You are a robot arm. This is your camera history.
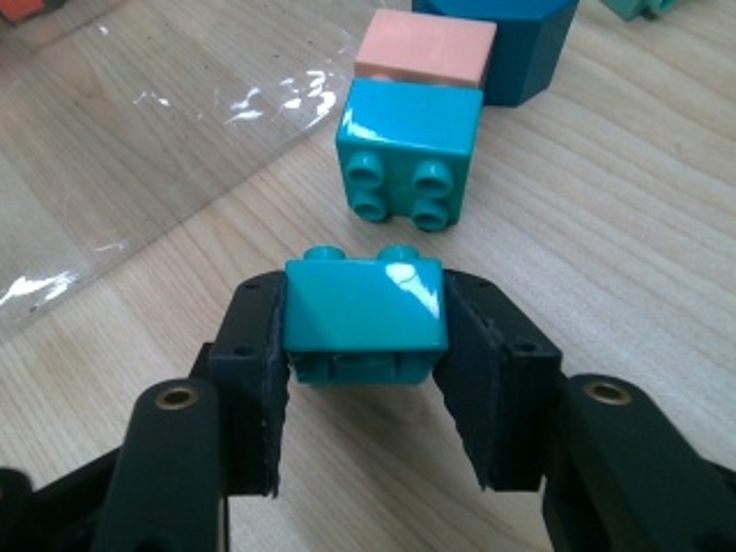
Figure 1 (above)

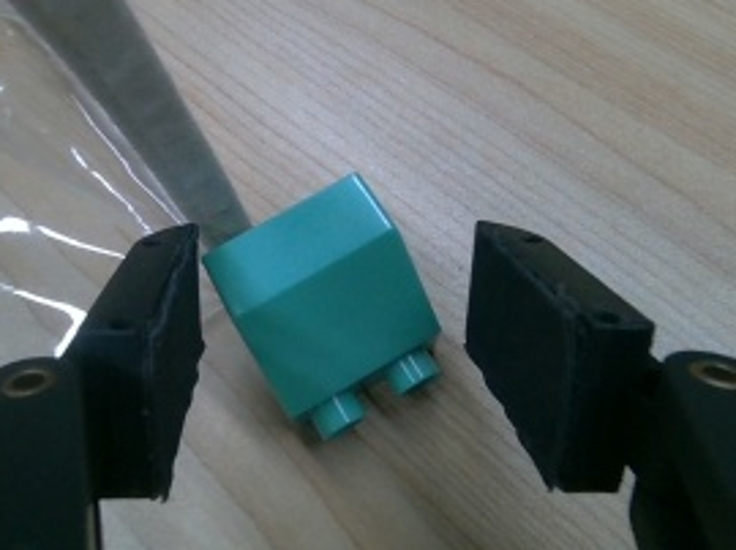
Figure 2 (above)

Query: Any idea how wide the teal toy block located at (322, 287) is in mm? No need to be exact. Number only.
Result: 31
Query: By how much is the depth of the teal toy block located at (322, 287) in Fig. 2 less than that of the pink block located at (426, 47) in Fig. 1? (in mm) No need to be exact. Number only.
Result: 25
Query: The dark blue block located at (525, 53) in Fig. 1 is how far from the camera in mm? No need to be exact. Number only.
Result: 132
